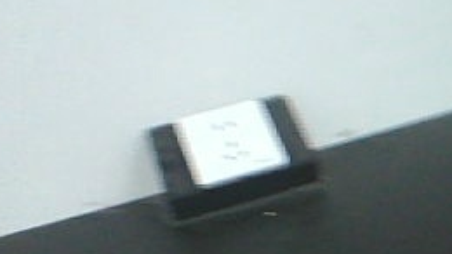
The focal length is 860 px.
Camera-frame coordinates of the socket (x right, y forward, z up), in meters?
(-0.106, 0.829, 0.069)
